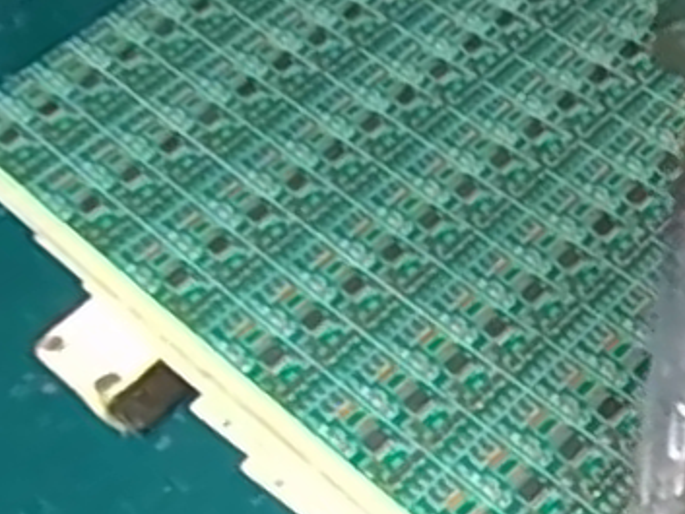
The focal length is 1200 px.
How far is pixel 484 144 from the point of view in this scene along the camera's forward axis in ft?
0.969

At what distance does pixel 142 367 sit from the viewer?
290 millimetres

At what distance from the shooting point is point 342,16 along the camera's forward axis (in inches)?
13.00

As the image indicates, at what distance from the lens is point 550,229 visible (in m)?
0.276

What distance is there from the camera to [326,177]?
29.9 centimetres

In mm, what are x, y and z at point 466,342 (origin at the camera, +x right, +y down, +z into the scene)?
(27, 19, 262)

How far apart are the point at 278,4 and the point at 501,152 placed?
0.082 meters

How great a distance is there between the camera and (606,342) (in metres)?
0.254

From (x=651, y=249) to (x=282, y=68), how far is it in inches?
4.37

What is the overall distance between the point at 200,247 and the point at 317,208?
0.092 ft

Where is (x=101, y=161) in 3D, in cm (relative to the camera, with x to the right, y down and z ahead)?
(-5.6, -2.3, 31.4)

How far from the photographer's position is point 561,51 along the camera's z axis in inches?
12.20

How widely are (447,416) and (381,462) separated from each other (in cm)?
1.7

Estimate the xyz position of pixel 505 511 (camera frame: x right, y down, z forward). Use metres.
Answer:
(0.032, 0.051, 0.235)

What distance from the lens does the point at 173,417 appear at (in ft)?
0.986

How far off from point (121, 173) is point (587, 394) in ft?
0.428

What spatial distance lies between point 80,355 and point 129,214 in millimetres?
35

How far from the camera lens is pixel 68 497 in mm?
292
